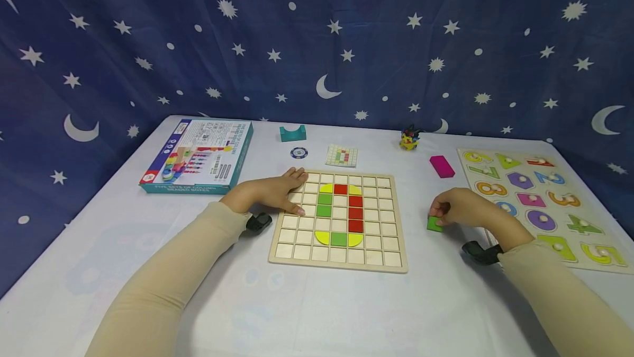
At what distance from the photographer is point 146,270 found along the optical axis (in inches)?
12.00

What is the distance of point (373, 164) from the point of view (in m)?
0.563

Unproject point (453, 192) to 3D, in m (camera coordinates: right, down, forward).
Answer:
(0.225, 0.026, 0.414)

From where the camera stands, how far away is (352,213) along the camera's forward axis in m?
0.471

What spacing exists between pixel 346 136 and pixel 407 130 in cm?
14.8

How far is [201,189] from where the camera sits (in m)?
0.479

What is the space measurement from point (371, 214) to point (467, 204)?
0.522ft

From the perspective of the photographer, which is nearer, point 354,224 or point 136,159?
point 354,224

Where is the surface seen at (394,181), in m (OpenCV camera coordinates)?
(0.162, 0.007, 0.529)

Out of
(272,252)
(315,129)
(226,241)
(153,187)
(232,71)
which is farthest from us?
(315,129)

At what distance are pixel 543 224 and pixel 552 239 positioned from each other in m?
0.034

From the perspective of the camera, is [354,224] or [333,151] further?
[333,151]

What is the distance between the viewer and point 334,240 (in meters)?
0.430

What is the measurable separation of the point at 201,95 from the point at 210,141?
15.3 centimetres

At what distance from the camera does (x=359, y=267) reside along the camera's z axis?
40.5 centimetres

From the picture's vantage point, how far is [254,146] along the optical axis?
60.0 centimetres

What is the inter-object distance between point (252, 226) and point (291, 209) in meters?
0.079

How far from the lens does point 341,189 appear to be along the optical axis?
0.509 m

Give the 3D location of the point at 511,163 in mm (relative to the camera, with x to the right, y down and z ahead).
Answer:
(447, -37, 573)

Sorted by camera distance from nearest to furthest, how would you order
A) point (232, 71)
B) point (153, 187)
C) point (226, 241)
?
point (226, 241)
point (153, 187)
point (232, 71)

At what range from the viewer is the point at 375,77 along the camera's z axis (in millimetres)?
553

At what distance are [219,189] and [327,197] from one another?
203 mm

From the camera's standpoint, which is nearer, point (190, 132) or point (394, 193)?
point (394, 193)
